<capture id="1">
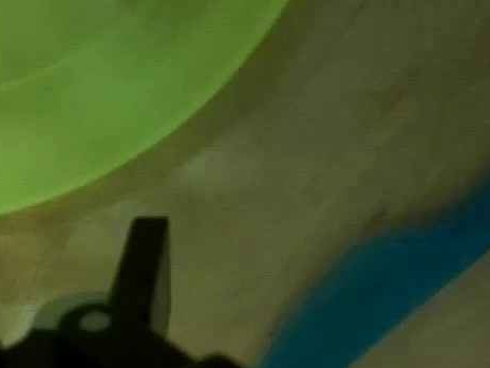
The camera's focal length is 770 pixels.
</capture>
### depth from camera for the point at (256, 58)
Approx. 15.5 cm

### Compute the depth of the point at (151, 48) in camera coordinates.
Approx. 14.6 cm

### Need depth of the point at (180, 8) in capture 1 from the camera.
Approx. 14.4 cm

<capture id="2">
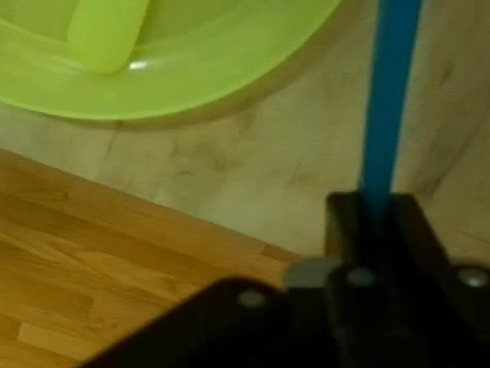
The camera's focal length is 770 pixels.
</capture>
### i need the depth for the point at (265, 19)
Approx. 25.5 cm

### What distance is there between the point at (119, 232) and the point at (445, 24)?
Approx. 118.6 cm

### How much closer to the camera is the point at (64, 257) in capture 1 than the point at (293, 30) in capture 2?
6.7 cm

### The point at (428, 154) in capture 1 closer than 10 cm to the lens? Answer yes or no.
No

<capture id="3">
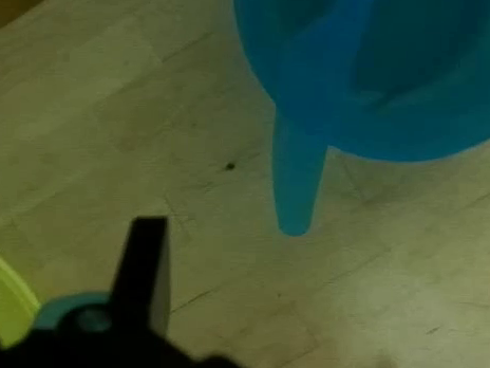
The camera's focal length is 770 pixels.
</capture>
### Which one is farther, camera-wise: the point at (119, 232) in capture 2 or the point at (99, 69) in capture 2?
The point at (119, 232) in capture 2

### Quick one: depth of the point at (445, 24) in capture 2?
Approx. 26.4 cm

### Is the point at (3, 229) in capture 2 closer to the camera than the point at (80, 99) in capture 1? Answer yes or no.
No

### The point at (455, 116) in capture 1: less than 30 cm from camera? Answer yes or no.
Yes

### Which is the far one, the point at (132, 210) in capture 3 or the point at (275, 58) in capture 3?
The point at (132, 210) in capture 3

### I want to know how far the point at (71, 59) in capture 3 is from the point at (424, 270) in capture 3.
Approx. 17.0 cm

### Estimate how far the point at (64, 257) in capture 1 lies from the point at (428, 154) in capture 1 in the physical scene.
Approx. 8.6 cm

